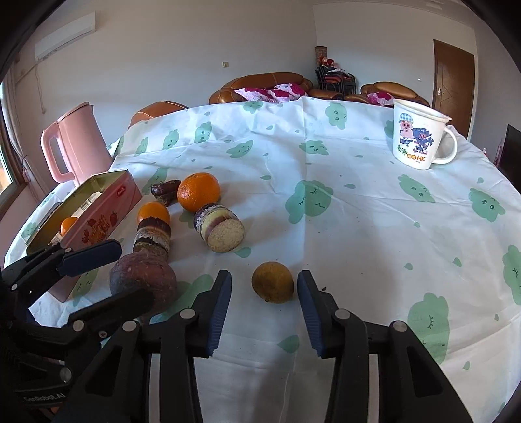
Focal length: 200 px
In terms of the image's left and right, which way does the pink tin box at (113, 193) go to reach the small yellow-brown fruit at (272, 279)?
Right.
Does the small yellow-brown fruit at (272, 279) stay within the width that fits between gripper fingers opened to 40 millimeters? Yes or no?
Yes.
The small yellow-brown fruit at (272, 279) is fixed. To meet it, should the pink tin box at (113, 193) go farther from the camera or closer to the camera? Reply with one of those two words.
Closer.
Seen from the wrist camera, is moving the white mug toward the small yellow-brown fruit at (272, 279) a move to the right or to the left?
Left.
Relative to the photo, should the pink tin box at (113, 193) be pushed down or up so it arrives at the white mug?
Up.
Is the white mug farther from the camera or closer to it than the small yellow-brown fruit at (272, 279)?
Farther.
